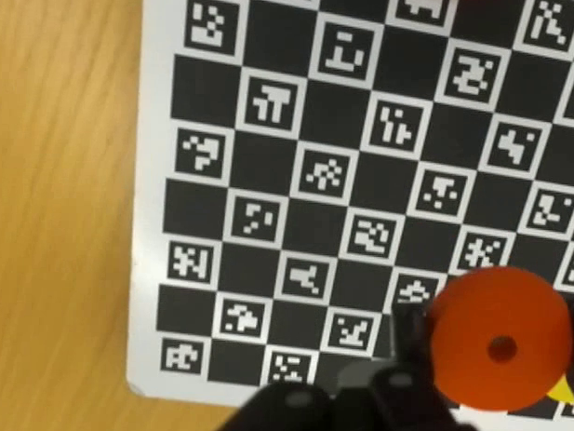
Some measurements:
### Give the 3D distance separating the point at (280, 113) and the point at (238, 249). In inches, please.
around 2.0 inches

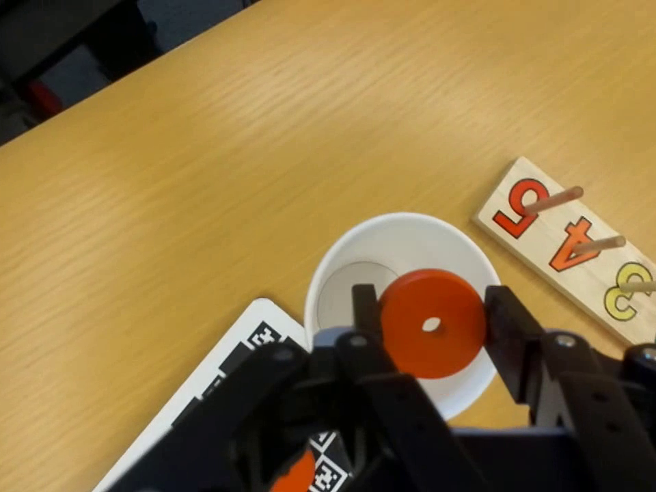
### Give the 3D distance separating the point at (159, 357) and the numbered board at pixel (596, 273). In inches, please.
around 11.1 inches

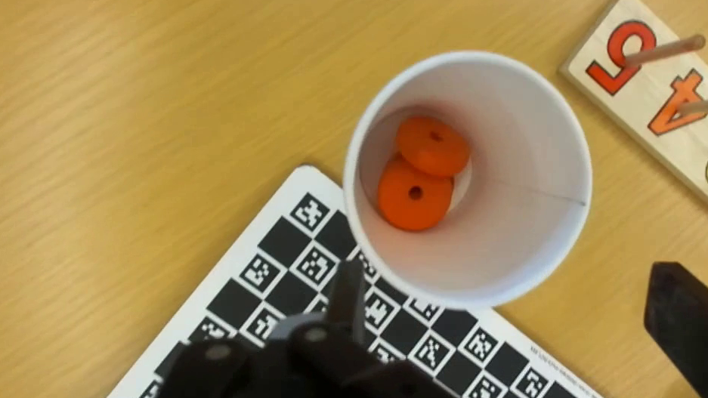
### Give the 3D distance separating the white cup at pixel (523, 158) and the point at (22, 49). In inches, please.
around 9.3 inches

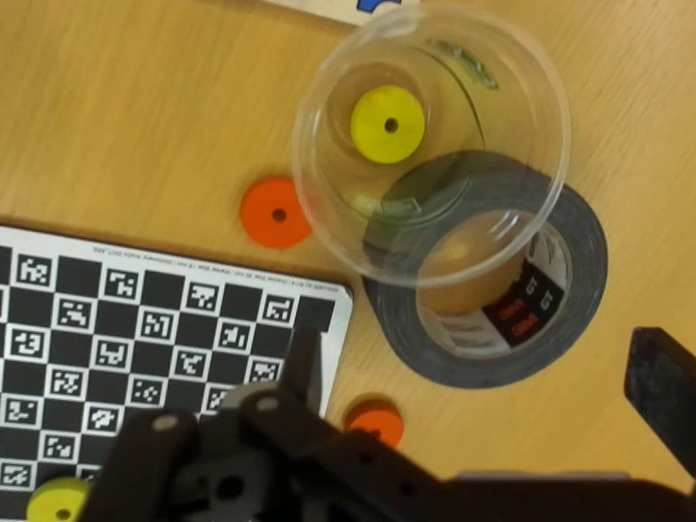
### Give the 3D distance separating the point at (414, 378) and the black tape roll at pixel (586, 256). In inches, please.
around 5.1 inches

